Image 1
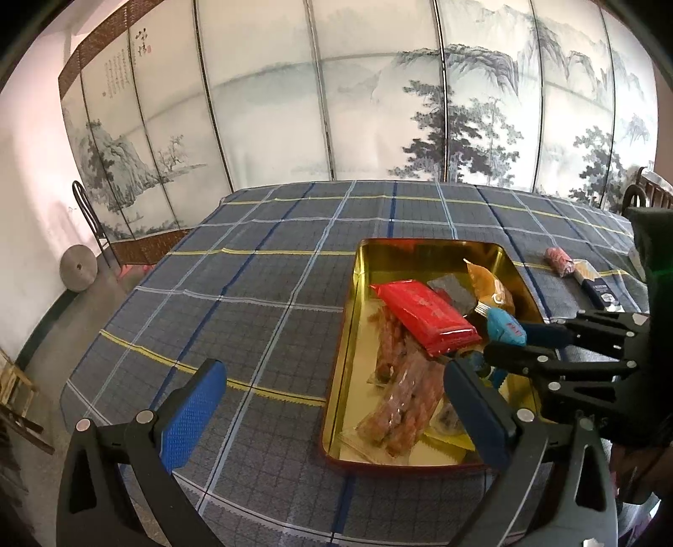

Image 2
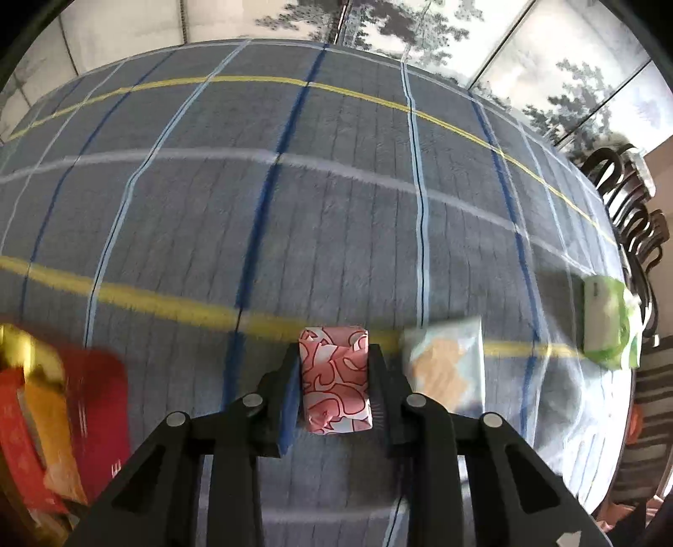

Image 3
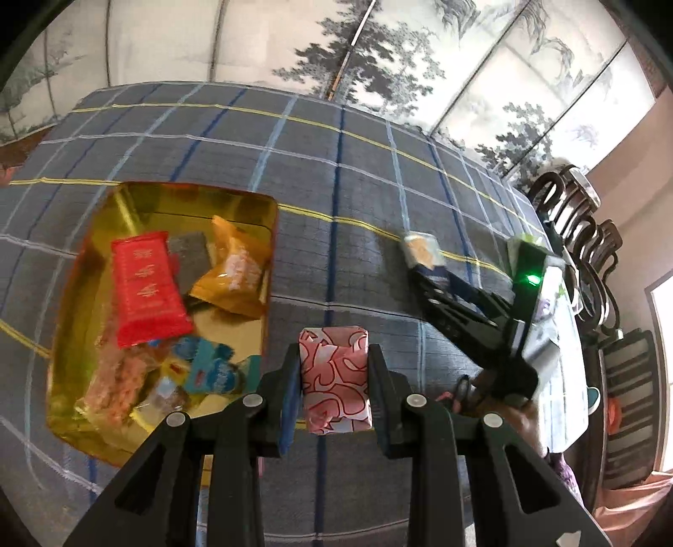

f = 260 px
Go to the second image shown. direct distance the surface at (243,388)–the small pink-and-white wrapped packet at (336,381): 5 centimeters
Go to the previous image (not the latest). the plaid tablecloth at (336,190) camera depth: 16 centimeters
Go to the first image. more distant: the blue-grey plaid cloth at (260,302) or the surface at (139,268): The surface at (139,268)
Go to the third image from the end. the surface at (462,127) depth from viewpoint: 80 centimeters
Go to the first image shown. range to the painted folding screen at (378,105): 83 centimeters
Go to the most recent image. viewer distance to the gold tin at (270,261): 20 centimeters
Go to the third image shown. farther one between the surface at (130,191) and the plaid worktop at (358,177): The plaid worktop at (358,177)
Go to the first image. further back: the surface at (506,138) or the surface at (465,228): The surface at (506,138)
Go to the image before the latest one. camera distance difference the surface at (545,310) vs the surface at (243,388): 6 centimeters
